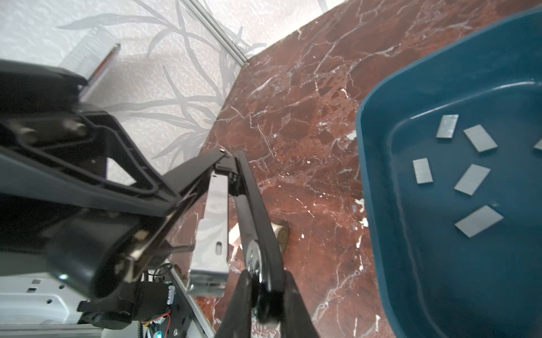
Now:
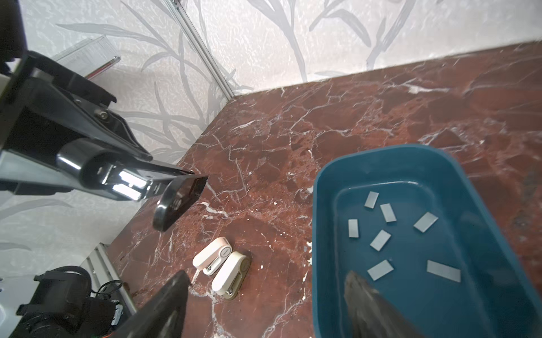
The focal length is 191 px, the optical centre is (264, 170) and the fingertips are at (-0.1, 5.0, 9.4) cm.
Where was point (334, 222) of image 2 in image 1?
[391, 169]
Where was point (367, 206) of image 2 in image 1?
[440, 137]
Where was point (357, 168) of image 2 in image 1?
[417, 88]
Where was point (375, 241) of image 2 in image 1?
[462, 182]
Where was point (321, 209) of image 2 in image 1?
[372, 156]
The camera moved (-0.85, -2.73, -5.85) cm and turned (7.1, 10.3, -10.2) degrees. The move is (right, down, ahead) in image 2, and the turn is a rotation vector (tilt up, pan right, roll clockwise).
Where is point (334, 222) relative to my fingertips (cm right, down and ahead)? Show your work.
Same point in image 1: (391, 169)
Lens distortion: small, but non-square pixels can throw off triangulation
Estimated depth ≈ 30.0 cm
Right of the camera ≈ 11.1 cm
Down from the camera ≈ 7.8 cm
From the fingertips = (right, down, depth) - fingertips = (11.1, 7.8, 30.0) - (-0.1, 5.0, 9.4) = (11.2, 2.8, 20.6) cm
Would the fingertips close on that exact spot? no
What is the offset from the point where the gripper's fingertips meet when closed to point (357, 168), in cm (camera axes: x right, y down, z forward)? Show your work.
Same point in image 1: (417, 88)
Lens distortion: small, but non-square pixels can throw off triangulation
Estimated depth ≈ 29.9 cm
Right of the camera ≈ 14.7 cm
Down from the camera ≈ -0.2 cm
From the fingertips = (right, down, depth) - fingertips = (14.7, -0.2, 29.9) - (-0.1, 5.0, 9.4) = (14.8, -5.2, 20.5) cm
Would the fingertips close on that exact spot? no
